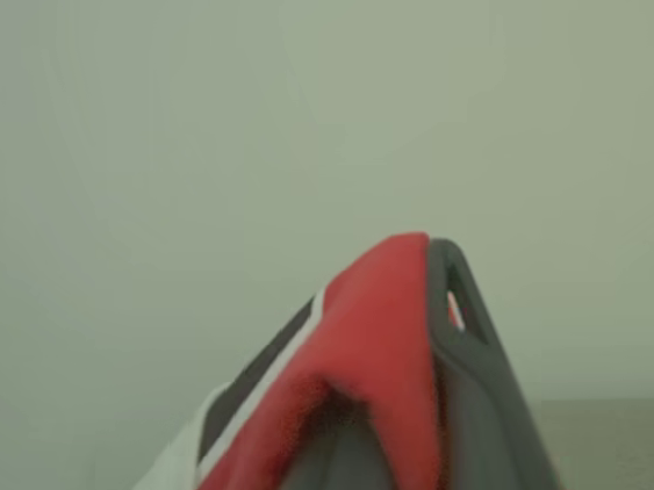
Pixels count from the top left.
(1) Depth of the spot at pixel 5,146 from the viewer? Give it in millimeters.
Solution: Approx. 559 mm
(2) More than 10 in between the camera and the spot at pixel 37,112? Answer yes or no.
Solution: Yes
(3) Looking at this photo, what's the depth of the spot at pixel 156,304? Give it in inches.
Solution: Approx. 24.4 in
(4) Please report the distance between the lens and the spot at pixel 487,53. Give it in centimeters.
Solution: Approx. 55.6 cm
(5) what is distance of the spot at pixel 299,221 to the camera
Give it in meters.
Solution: Approx. 0.600 m
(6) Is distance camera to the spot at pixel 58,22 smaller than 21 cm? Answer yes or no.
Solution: No
